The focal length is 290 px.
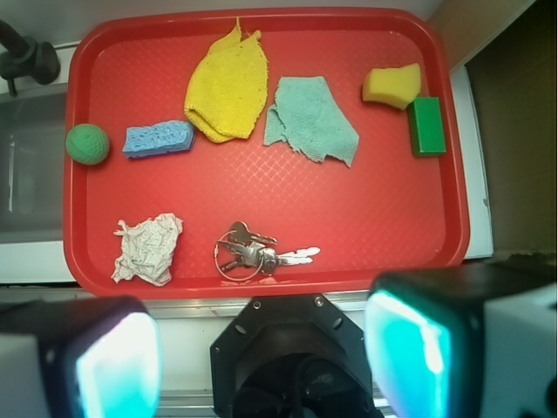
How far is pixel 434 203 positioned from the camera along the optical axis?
0.293m

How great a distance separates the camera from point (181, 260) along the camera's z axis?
28.8cm

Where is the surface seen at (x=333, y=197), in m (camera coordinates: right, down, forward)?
(0.070, -0.016, 0.293)

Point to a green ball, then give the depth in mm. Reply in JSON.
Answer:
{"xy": [88, 144], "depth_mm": 262}

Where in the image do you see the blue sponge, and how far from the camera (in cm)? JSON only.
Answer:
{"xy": [157, 138], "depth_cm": 27.5}

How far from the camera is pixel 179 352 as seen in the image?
0.282 m

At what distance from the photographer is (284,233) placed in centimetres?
29.0

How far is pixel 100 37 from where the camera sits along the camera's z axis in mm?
298

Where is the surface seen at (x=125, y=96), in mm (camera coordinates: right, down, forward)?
(-150, -125, 300)

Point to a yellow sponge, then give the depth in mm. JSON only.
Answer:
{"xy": [391, 86], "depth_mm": 278}

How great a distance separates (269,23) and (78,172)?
257 millimetres

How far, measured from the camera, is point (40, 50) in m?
0.283

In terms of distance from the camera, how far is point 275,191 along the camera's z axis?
0.962ft

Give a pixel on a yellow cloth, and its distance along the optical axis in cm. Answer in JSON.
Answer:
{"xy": [228, 86], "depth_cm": 29.0}

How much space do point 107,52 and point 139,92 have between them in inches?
2.58

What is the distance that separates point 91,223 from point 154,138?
0.111 metres

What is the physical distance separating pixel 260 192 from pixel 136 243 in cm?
12.6

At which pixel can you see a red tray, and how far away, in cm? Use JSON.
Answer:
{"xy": [391, 235], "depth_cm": 29.0}

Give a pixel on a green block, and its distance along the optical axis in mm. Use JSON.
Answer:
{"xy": [426, 126], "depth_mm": 285}

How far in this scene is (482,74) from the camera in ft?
0.948
